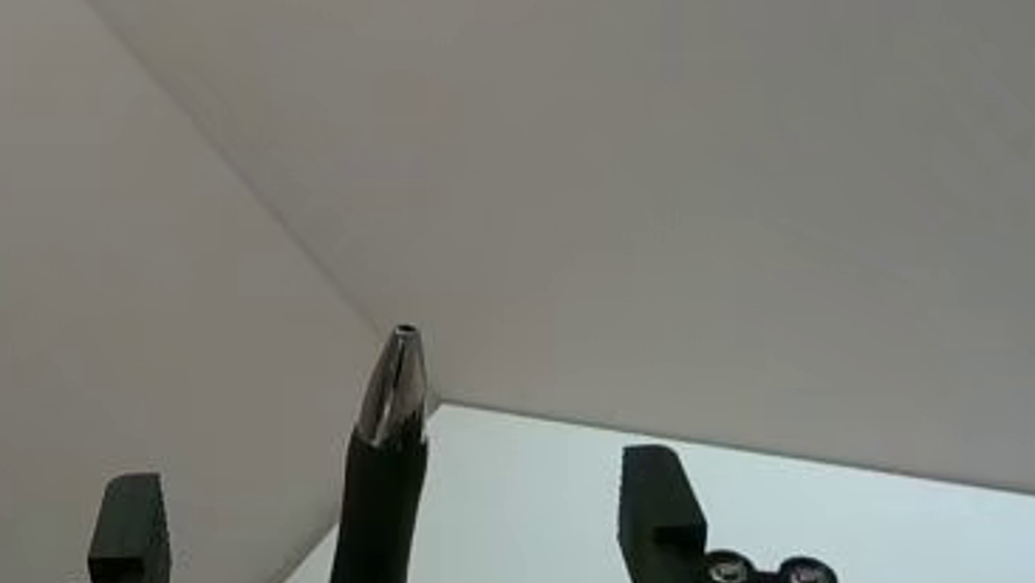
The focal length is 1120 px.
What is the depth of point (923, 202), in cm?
36.7
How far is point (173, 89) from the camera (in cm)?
82.1
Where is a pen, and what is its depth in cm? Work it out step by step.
Position in the image: (366, 570)
Opposite edges: (342, 520), (414, 532)
Size in the image = √((414 − 342)² + (532 − 520)²) = 73 px
Physical size ≈ 1.1 cm
Depth = focal length × physical size ÷ size in the image = 1120 × 1.1 ÷ 73 = 16.9 cm
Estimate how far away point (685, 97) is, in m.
0.414
